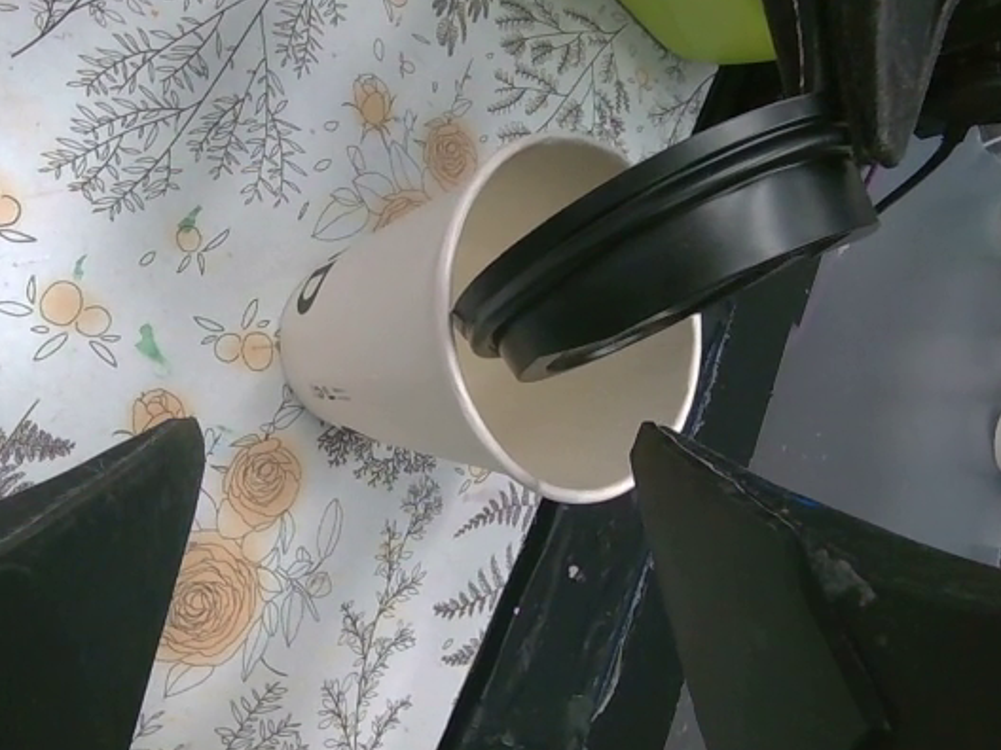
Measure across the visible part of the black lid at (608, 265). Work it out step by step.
Actual size ≈ 7.5 cm
Endpoints: (464, 336), (847, 149)
Size in pixels = sqrt((847 - 464)^2 + (336 - 149)^2) = 426 px
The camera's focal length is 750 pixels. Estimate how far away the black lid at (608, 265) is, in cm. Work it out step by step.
Depth = focal length * actual size / size in pixels = 750 * 7.5 / 426 = 13.2 cm
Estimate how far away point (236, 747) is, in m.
0.23
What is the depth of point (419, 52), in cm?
29.3
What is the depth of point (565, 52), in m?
0.34
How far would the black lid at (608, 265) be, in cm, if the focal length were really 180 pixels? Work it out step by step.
Depth = focal length * actual size / size in pixels = 180 * 7.5 / 426 = 3.2 cm
